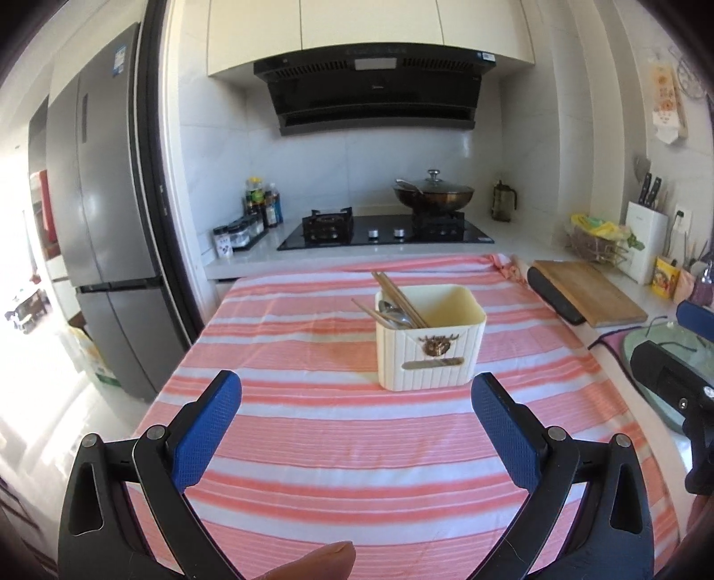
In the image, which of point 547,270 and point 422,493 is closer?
point 422,493

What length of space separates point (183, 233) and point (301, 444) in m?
0.721

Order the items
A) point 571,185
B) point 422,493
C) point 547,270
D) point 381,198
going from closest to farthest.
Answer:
point 422,493 → point 547,270 → point 571,185 → point 381,198

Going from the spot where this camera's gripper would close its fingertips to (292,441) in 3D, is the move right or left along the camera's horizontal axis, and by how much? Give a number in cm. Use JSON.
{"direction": "left", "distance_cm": 8.6}

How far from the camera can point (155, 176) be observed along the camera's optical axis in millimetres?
619

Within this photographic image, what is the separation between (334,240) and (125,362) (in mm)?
1303

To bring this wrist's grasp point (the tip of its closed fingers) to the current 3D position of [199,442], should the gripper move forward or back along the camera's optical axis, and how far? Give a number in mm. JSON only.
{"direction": "back", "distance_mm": 59}

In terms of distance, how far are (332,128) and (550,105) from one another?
91.5 cm

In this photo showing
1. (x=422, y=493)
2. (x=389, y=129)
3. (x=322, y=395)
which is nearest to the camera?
(x=422, y=493)

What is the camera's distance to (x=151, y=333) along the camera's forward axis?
93.6 centimetres

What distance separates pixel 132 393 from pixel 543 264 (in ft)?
6.874

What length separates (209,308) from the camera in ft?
2.864

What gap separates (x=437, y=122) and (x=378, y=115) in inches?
10.37

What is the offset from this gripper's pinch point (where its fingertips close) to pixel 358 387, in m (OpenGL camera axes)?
(0.006, -0.115, -0.301)

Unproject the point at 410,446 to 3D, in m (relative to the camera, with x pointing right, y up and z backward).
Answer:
(0.075, -0.203, -0.325)

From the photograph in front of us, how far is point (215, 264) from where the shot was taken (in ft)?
2.815

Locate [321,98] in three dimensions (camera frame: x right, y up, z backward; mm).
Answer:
(-135, 809, -920)

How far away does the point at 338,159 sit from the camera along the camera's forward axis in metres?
1.185

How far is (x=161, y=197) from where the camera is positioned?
650mm

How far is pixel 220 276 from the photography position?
85.2cm

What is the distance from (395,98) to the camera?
91.5 centimetres

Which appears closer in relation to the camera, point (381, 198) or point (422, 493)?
point (422, 493)

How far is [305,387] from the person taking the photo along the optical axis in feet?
1.432

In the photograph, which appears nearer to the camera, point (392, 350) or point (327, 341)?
point (392, 350)

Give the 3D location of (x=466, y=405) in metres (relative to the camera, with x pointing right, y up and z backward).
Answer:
(0.170, -0.168, -0.372)

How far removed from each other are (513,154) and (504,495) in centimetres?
128.8

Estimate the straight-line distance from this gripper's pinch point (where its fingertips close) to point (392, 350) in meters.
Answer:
0.254
